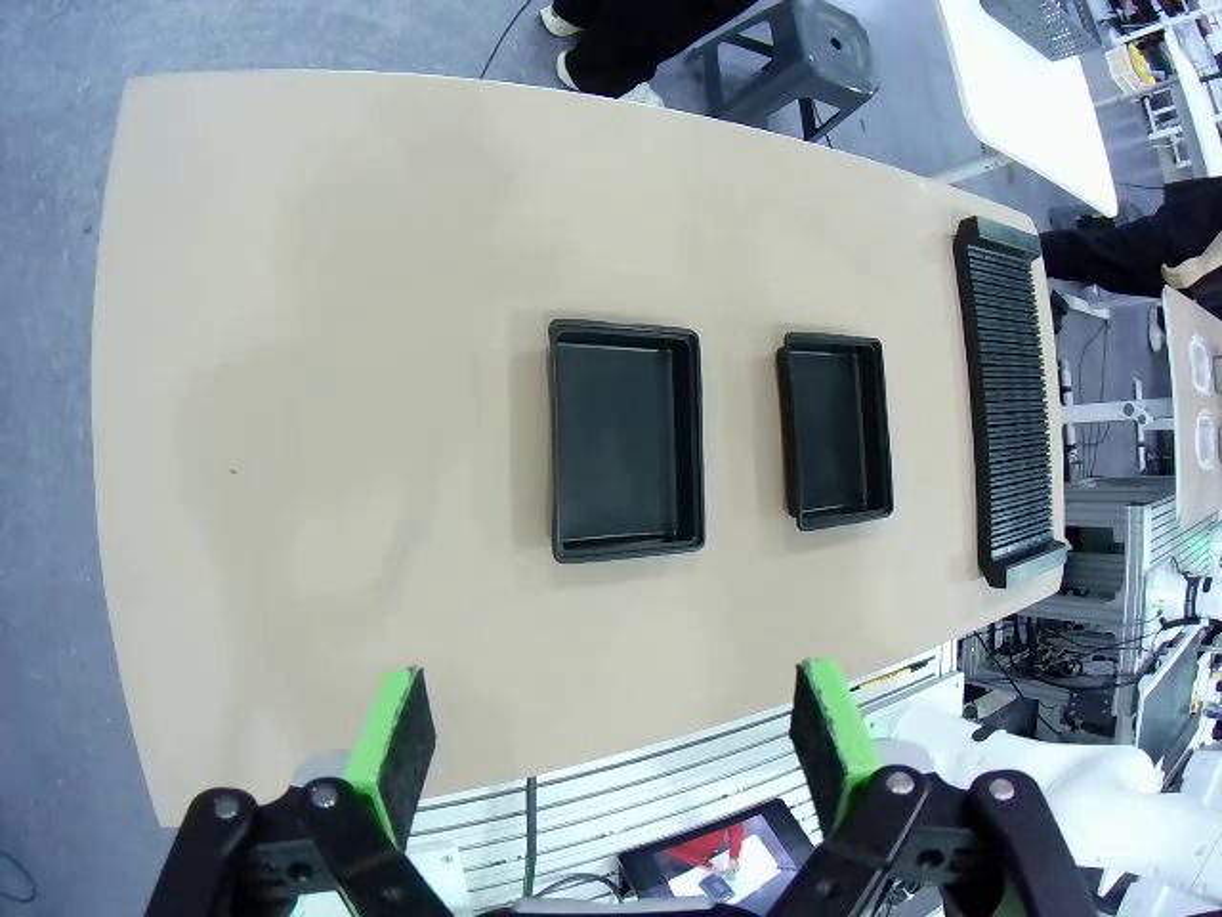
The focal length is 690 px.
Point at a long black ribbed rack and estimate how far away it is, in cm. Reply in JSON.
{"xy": [1016, 545], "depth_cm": 81.8}
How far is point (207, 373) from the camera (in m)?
0.44
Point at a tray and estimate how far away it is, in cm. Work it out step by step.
Pixel: (625, 381)
Endpoints: (625, 324), (628, 556)
Size in pixels = sqrt((628 - 625)**2 + (556 - 324)**2) = 232 px
Actual size ~ 18.8 cm
Depth = focal length * actual size / size in pixels = 690 * 18.8 / 232 = 55.9 cm
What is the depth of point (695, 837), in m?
0.77
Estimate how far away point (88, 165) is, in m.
1.00
